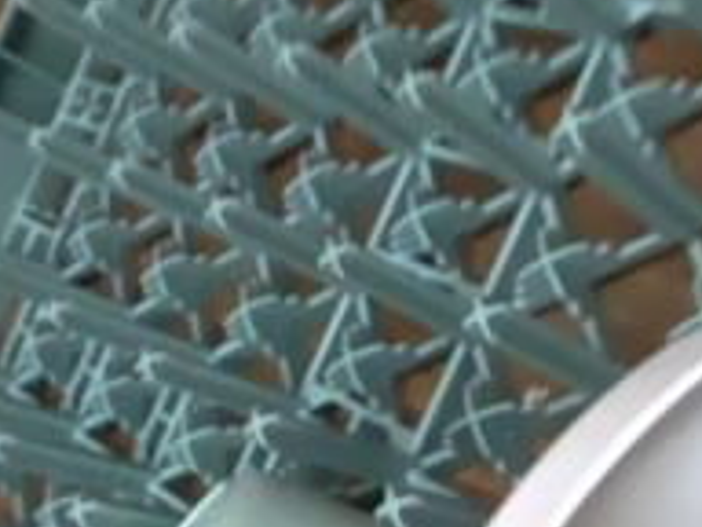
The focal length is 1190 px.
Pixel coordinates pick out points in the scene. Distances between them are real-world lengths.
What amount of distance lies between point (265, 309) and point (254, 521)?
13.5cm

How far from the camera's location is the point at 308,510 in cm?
31.6

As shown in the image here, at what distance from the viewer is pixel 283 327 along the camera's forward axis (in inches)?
17.01

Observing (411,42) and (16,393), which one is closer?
(411,42)

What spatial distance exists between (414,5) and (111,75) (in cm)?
17.0

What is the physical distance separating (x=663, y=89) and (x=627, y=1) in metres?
0.04

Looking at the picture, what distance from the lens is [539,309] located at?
0.38 m

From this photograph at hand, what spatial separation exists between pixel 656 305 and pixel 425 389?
8.0cm

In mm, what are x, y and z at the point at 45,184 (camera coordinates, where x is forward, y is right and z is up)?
(550, -145, 37)

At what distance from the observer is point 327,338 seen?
1.389 ft

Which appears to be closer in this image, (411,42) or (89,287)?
(411,42)

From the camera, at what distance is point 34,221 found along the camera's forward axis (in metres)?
0.54

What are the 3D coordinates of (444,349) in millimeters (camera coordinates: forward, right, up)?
(398, 29, -29)

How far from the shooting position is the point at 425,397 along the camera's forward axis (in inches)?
15.82

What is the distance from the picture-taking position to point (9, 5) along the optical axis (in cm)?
52.6

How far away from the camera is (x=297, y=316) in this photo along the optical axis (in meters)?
0.43

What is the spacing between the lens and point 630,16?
0.39 meters

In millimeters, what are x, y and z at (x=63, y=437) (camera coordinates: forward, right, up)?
(487, -121, -73)

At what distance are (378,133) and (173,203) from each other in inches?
3.68

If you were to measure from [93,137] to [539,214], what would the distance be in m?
0.23
